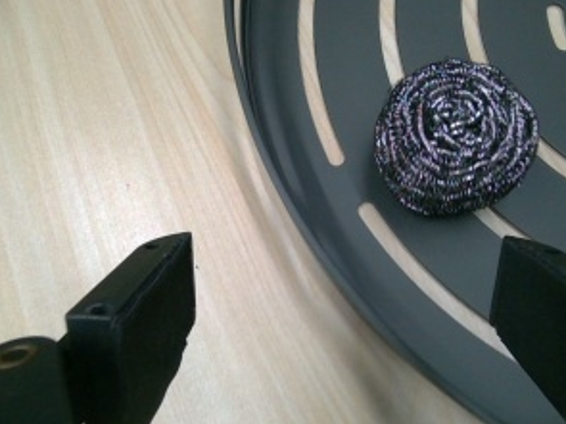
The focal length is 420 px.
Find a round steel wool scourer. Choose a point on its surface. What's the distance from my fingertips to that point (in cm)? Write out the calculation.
Where the fingertips would meet: pixel (335, 250), depth ≈ 11.2 cm
Round steel wool scourer: pixel (457, 139), depth ≈ 14.9 cm
Forward = object depth - fingertip depth = 14.9 - 11.2 = 3.7 cm
Right of the fingertips ≈ 4.7 cm
Down from the fingertips ≈ -3.8 cm
Total distance = √(forward² + right² + down²) = √(3.7² + 4.7² + (-3.8)²) = 7.1 cm
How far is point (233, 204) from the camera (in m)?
0.19
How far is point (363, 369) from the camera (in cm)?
17.3
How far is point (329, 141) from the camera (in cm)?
19.3
